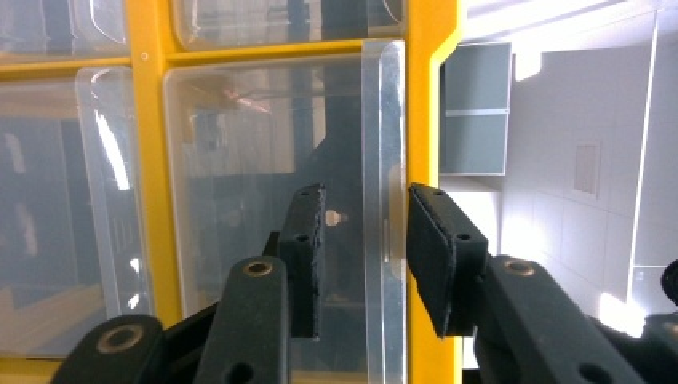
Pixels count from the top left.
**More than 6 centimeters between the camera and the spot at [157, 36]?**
yes

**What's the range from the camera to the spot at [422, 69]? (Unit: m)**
0.105 meters

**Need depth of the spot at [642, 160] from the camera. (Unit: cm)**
175.5 centimeters

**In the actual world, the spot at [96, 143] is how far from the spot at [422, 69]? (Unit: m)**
0.112 meters

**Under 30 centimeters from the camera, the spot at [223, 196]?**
yes

